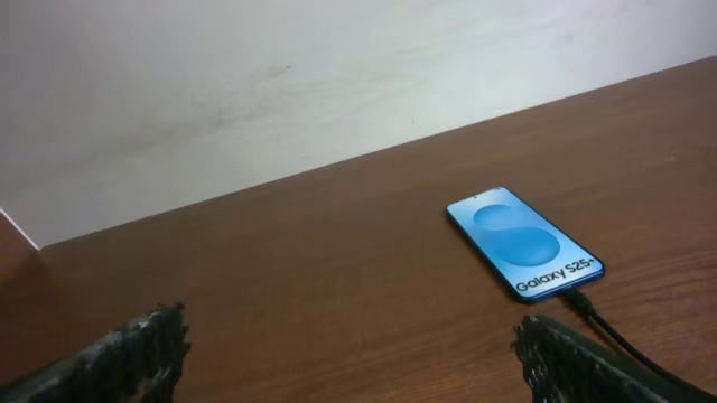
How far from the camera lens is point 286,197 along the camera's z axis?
1.871ft

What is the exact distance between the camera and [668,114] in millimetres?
483

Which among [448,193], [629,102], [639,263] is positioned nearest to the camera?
[639,263]

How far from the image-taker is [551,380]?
86 mm

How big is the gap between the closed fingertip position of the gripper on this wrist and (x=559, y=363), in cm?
4.9

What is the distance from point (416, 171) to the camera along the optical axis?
1.742 feet

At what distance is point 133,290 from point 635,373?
52.2 centimetres

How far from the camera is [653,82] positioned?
57.9 cm

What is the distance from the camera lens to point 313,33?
53.8 centimetres

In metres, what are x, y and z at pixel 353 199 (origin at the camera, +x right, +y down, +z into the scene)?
(-0.008, -0.003, 0.508)

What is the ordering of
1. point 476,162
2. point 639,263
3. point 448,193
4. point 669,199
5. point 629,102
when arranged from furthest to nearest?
point 629,102
point 476,162
point 448,193
point 669,199
point 639,263

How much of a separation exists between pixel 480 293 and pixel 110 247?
574 millimetres

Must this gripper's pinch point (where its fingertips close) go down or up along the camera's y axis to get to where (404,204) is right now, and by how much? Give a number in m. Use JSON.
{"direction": "up", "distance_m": 0.031}

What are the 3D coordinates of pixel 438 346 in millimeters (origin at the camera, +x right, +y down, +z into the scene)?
(61, 111, 279)

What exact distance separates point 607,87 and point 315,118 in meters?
0.495

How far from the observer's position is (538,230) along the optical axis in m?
0.345

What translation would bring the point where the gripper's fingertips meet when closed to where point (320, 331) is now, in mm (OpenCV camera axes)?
(-33, 81, 227)

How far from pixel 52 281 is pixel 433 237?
1.849 ft

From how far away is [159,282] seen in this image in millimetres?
458

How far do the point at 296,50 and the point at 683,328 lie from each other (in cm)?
53.8

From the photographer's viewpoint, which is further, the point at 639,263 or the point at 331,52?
the point at 331,52

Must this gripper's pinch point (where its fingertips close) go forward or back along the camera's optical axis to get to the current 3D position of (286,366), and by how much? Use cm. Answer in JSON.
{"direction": "forward", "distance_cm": 20.4}

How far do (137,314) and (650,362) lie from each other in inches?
18.86

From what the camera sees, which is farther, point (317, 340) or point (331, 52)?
point (331, 52)

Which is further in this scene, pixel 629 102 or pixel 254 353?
pixel 629 102

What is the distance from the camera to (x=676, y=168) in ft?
1.261

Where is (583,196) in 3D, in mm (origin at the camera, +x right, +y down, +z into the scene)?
(238, -6, 385)
